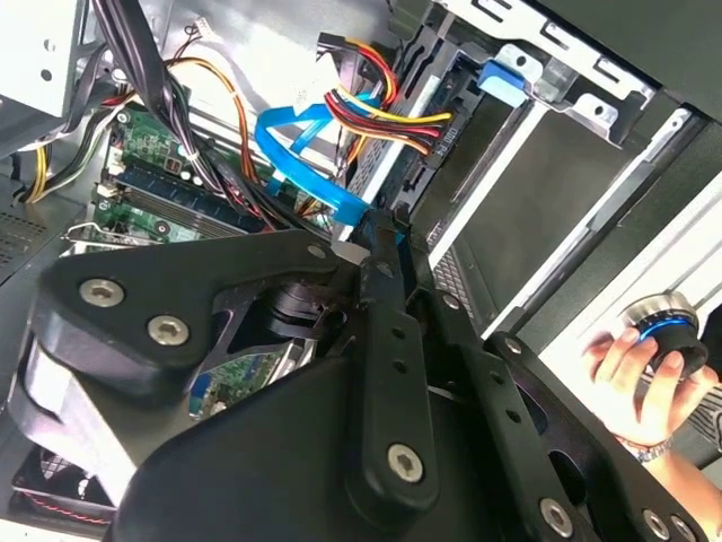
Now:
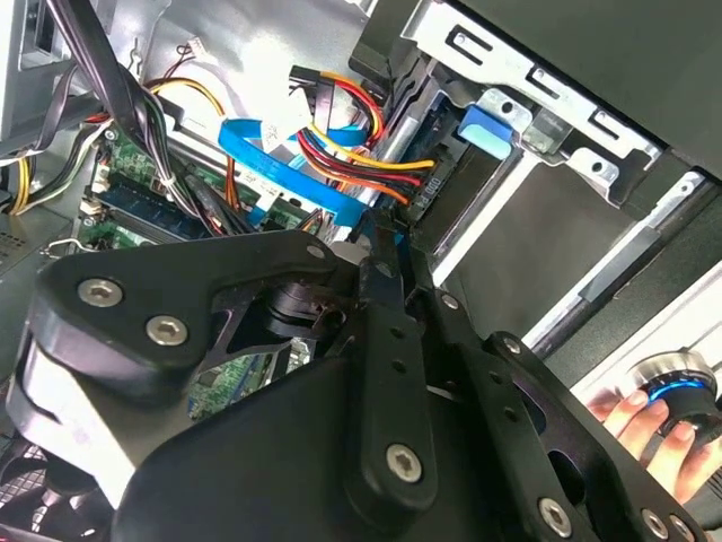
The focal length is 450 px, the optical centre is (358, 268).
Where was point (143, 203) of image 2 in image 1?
[159, 183]
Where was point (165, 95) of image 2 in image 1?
[173, 76]
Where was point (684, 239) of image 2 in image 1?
[675, 168]
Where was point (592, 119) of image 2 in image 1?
[596, 65]
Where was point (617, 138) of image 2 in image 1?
[618, 81]
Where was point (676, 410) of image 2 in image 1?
[664, 344]
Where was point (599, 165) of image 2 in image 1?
[601, 109]
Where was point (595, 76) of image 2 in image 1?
[599, 27]
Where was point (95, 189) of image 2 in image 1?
[112, 171]
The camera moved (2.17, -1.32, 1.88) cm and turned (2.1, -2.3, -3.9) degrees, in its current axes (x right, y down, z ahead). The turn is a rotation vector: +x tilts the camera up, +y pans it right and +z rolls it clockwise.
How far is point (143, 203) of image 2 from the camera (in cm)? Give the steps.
In image 1: (159, 183)
Lens distortion: small
With the camera's turn undone = (159, 183) rotated by (-2.1, 2.3, 3.9) degrees = (187, 189)
Parallax in x = 187 - 143 = 44 px
Pixels from centre = 187 - 358 = -171 px
Depth = (focal length * move right - pixels from centre * move ahead) / parallax = (450 * 2.17 - (-171) * 1.88) / 44 = (976.5 - (-321.48)) / 44 = 1297.98 / 44 = 29.5 cm
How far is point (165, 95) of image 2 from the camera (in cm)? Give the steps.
In image 1: (173, 76)
Lens distortion: small
With the camera's turn undone = (173, 76) rotated by (-2.1, 2.3, 3.9) degrees = (209, 87)
Parallax in x = 209 - 165 = 44 px
Pixels from centre = 209 - 358 = -149 px
Depth = (focal length * move right - pixels from centre * move ahead) / parallax = (450 * 2.17 - (-149) * 1.88) / 44 = (976.5 - (-280.12)) / 44 = 1256.62 / 44 = 28.6 cm
